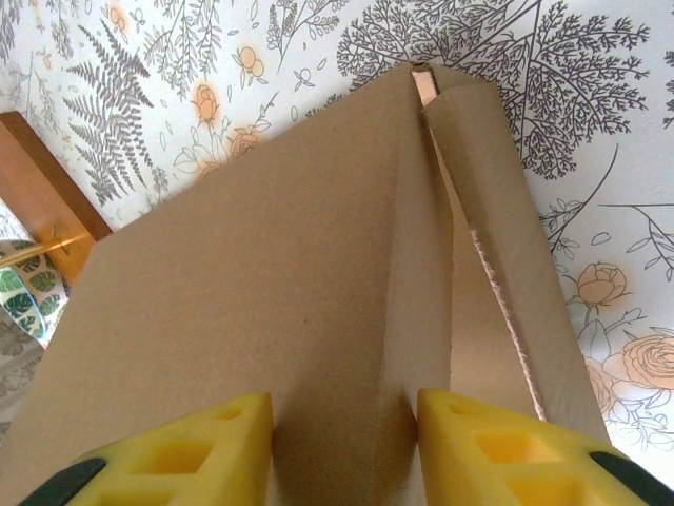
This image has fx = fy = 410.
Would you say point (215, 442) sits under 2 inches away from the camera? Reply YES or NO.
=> NO
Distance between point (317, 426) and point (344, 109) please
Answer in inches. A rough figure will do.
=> 4
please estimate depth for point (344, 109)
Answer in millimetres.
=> 147
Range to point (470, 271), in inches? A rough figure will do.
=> 7
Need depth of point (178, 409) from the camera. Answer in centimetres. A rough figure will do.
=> 13
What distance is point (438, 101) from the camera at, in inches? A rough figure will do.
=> 5
